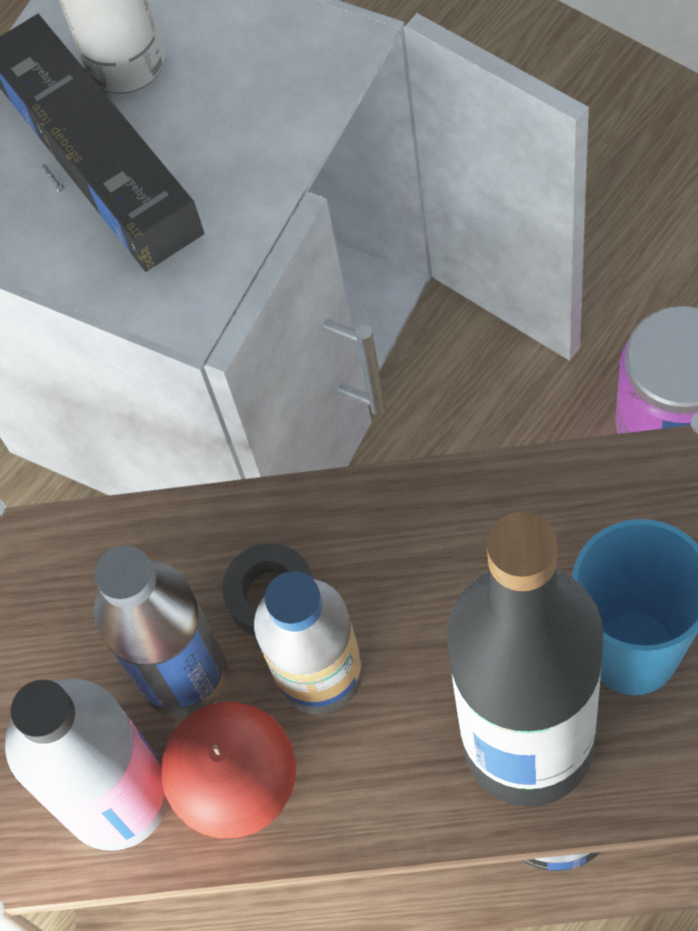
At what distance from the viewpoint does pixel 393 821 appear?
39.59 inches

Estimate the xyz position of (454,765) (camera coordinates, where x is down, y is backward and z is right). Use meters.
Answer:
(0.175, -1.016, 0.062)

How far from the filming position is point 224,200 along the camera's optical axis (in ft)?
3.580

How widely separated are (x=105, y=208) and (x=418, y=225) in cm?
35.3

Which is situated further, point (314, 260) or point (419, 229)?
point (419, 229)

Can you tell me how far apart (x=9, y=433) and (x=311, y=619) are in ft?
1.603

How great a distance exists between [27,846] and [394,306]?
0.567 m

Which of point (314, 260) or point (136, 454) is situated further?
point (136, 454)

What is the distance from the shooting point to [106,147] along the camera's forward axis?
42.17 inches

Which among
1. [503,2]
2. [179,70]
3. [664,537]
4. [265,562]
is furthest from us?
[503,2]

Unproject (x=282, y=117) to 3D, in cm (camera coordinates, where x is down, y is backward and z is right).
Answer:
(-22.2, -111.4, -4.3)

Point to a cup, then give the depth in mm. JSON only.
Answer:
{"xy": [642, 600], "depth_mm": 1025}

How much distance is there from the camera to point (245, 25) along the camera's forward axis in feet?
3.768

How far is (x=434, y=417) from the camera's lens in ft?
4.478

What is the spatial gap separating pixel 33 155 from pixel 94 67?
6.9 centimetres

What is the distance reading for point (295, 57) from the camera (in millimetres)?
1133

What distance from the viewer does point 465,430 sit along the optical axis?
4.453 ft

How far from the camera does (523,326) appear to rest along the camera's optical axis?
137.8 centimetres
